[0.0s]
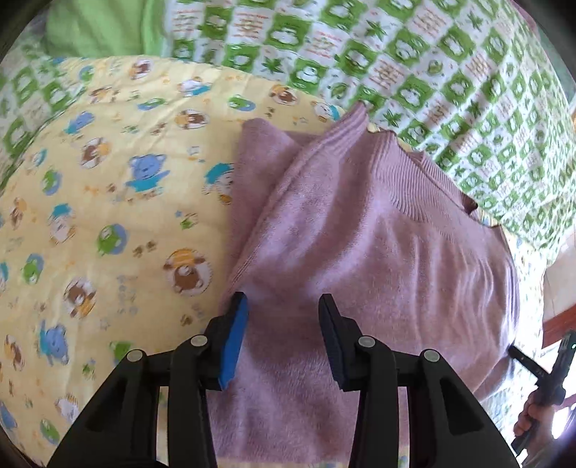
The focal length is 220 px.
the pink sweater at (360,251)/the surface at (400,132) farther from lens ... surface at (400,132)
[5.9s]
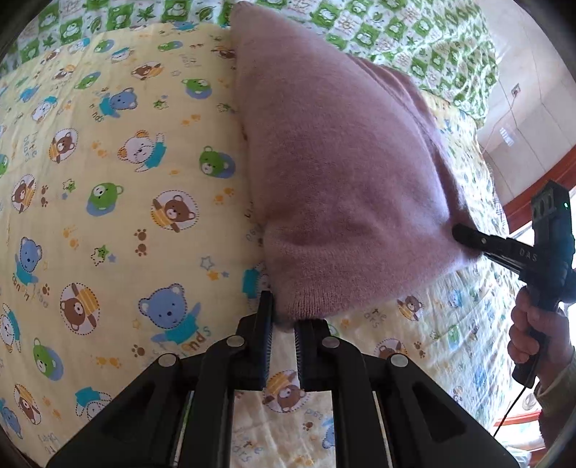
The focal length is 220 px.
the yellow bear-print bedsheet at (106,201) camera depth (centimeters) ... 10.0
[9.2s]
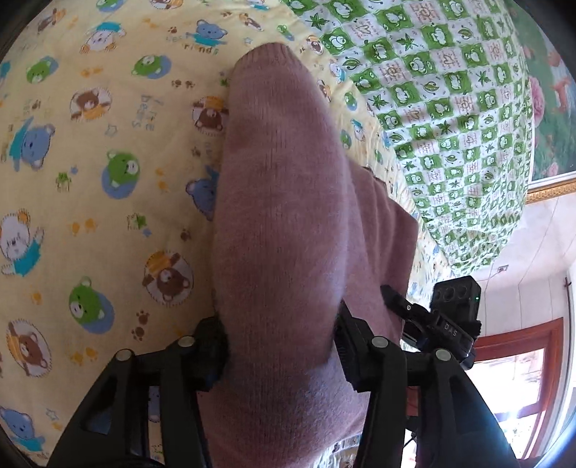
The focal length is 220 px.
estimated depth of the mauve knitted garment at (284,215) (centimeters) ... 8.7
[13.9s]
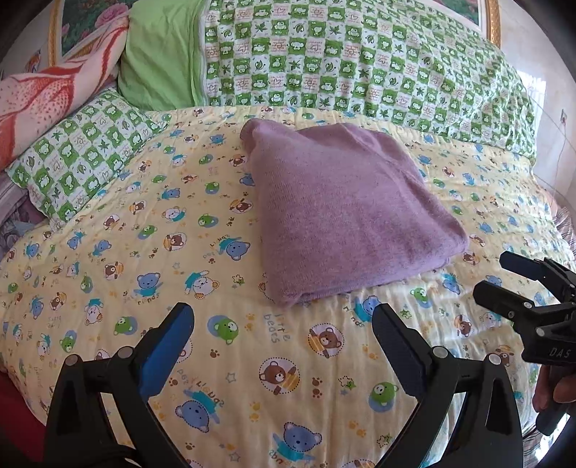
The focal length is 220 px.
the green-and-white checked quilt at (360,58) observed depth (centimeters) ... 37.4
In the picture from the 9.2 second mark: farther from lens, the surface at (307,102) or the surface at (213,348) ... surface at (307,102)
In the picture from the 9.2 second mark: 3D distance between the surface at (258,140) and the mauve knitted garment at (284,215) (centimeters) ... 4.0
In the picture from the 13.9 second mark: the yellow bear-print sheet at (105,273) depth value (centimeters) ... 20.0
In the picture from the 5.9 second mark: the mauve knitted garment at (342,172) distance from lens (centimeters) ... 11.0
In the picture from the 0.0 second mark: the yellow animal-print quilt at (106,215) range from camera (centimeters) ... 11.7
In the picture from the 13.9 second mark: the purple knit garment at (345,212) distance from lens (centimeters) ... 20.8
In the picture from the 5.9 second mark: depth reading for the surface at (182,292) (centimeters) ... 10.6
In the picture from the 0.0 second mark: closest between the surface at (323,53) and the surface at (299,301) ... surface at (299,301)
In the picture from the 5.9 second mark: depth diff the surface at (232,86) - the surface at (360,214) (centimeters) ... 4.9
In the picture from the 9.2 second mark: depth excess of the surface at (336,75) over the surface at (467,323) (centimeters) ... 3.8
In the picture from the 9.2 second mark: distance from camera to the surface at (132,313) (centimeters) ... 8.1
